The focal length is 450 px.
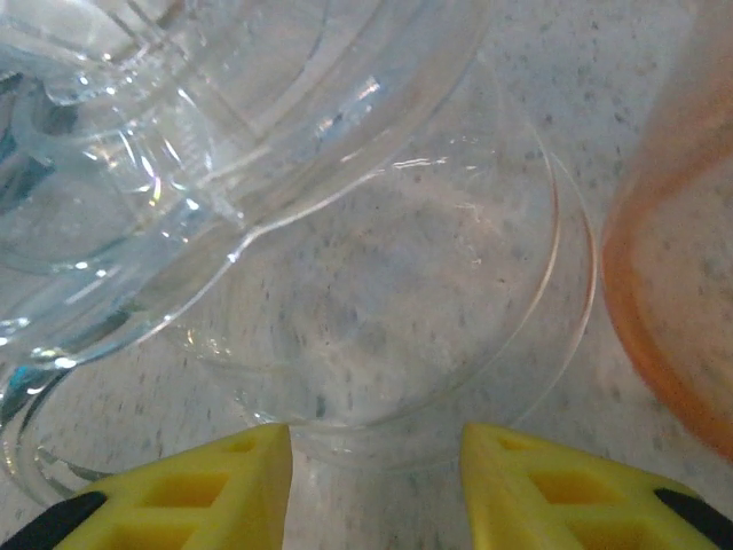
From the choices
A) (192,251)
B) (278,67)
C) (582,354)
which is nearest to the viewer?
(582,354)

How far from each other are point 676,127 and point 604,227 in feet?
0.12

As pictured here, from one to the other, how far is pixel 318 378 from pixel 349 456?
2.7cm

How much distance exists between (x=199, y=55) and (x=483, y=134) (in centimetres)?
20.3

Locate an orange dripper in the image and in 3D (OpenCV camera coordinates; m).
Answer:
(676, 287), at (0.076, 0.002, 0.110)

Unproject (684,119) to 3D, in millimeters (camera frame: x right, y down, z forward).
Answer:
(90, -46, 127)

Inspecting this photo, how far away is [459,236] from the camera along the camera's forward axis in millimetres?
143

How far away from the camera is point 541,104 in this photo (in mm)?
151

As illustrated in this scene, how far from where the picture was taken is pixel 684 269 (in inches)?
4.36

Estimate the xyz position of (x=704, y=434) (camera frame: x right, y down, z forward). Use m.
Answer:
(0.073, 0.033, 0.096)

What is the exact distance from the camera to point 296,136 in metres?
0.20

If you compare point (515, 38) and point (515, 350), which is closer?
point (515, 350)

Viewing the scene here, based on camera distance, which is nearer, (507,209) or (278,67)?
(507,209)

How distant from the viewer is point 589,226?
4.96 inches

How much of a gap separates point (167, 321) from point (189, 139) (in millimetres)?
108

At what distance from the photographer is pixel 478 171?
0.15m

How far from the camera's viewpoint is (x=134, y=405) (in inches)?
6.91

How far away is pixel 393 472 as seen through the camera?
0.12m
